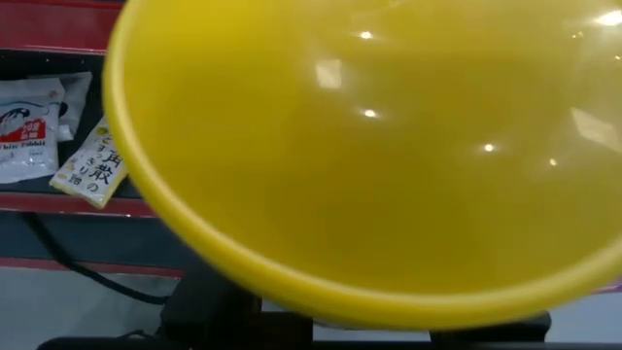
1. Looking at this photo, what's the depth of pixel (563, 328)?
Roughly 93 cm from the viewpoint.
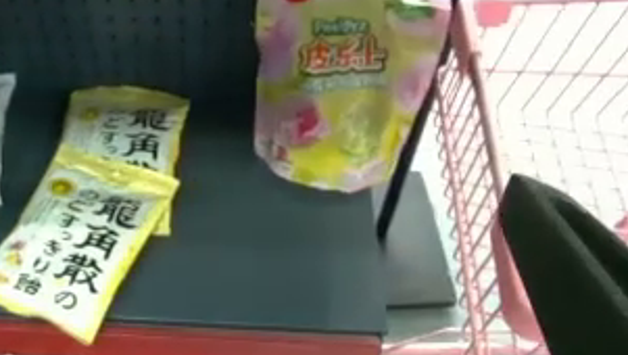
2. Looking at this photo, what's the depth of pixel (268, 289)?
Roughly 65 cm from the viewpoint.
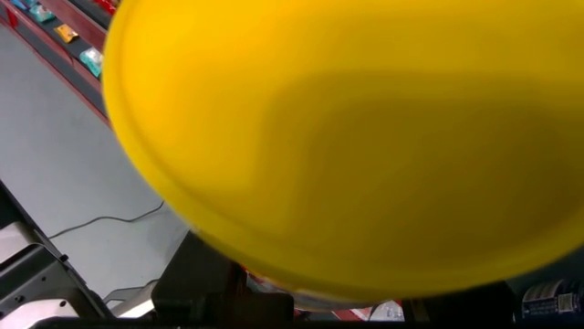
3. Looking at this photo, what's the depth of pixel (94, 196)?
Roughly 132 cm from the viewpoint.
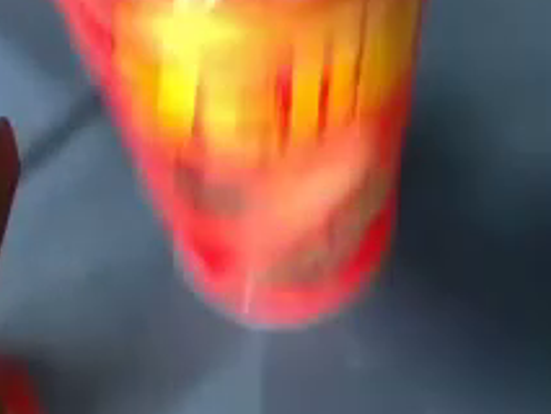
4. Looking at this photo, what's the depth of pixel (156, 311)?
Roughly 25 cm from the viewpoint.
